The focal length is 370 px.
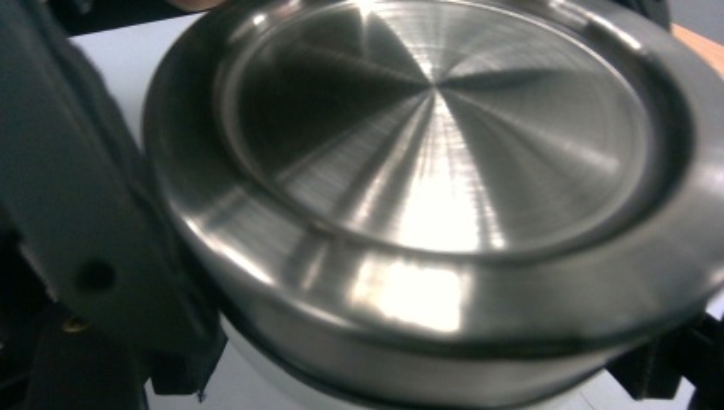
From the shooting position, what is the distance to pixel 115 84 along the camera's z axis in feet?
1.001

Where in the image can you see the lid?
(444, 163)
